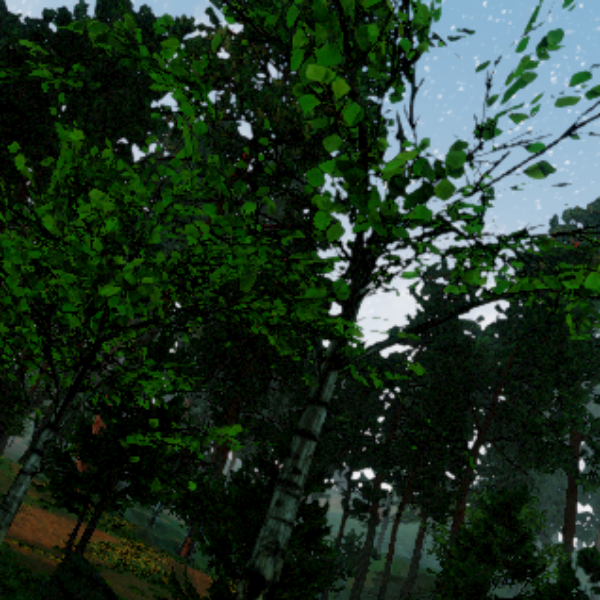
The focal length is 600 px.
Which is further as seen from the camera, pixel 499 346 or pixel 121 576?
pixel 499 346

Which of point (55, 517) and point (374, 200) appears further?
point (55, 517)

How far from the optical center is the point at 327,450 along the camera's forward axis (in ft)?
198

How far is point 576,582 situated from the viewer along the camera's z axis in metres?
29.7

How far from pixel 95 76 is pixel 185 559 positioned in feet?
112

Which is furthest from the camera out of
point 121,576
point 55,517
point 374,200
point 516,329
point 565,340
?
point 516,329

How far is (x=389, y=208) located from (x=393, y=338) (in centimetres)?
229

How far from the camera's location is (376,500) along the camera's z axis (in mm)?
55690

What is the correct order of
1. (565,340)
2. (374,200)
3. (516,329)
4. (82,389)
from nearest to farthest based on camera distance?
(82,389), (374,200), (565,340), (516,329)

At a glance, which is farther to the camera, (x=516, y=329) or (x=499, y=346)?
(x=499, y=346)

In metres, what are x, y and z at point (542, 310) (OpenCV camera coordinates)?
(23.28, 1.30, 65.46)

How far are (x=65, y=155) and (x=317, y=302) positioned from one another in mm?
3725

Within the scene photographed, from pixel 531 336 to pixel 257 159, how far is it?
209ft

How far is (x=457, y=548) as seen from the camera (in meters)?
35.5

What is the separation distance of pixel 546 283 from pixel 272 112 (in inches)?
1378

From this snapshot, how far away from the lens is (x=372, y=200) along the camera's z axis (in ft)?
28.7

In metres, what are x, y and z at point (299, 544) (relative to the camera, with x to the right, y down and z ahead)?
(-0.08, 5.29, 12.93)

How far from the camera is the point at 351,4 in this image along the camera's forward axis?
26.6ft

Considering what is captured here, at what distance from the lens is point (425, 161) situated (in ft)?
28.3

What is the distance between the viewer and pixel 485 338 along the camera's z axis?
72.4m

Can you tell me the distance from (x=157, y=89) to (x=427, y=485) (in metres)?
55.2

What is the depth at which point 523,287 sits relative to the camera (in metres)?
8.63

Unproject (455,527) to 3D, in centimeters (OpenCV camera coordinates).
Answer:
(1388, 2118, 5820)
